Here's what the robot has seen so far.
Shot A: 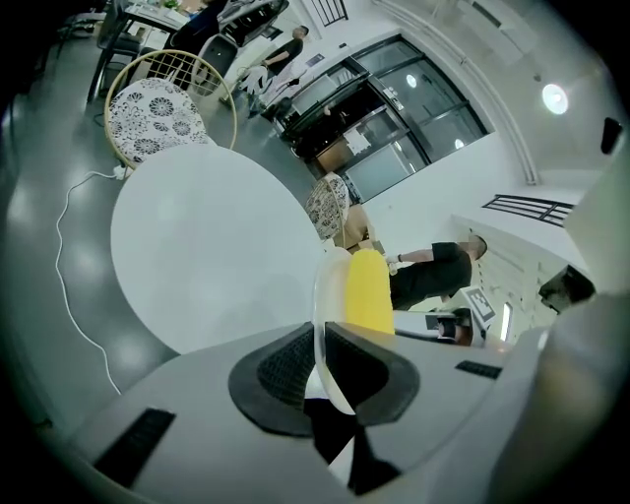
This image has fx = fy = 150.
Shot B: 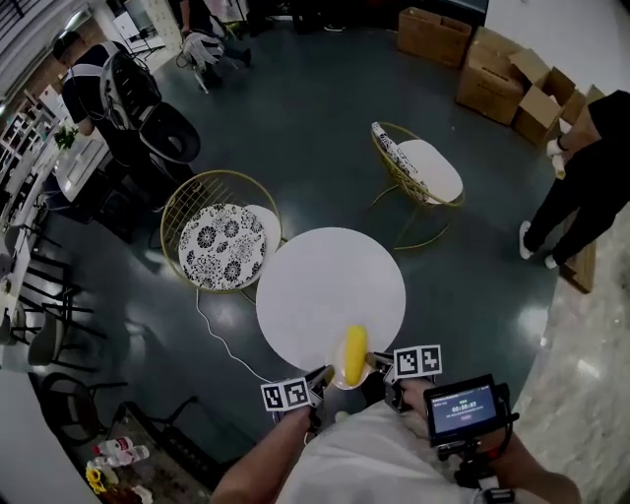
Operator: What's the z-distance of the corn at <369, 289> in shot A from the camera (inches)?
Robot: 5.5
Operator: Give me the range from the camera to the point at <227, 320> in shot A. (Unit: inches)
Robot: 6.6
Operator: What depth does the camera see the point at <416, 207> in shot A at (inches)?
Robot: 108.3
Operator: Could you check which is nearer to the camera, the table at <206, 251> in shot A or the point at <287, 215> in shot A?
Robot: table at <206, 251> in shot A
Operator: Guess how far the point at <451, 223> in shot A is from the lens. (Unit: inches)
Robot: 100.7
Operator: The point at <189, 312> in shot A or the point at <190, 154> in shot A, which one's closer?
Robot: point at <189, 312> in shot A
